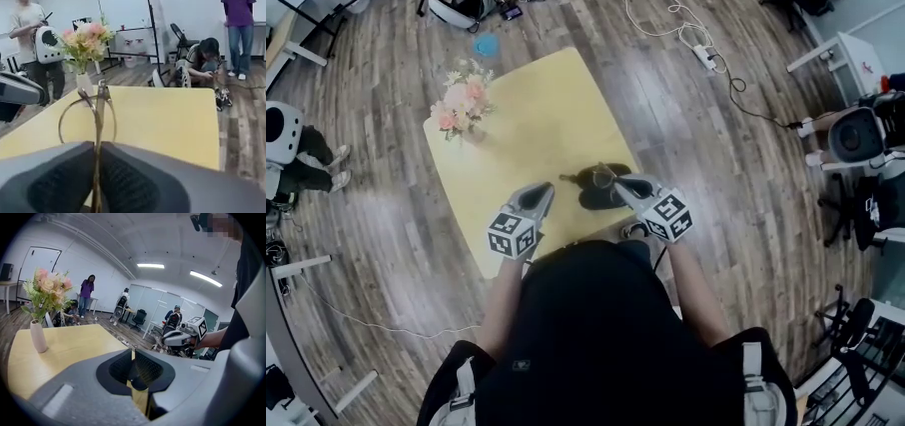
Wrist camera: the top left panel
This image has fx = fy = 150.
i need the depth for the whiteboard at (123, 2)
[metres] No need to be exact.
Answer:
2.18 m
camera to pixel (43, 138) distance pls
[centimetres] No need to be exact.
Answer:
44 cm
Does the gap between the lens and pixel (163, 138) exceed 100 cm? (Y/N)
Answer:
N
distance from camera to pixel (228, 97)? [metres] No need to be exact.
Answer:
1.68 m
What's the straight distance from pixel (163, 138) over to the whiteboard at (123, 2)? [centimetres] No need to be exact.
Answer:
251 cm
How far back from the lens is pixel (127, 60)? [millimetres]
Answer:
3302 mm
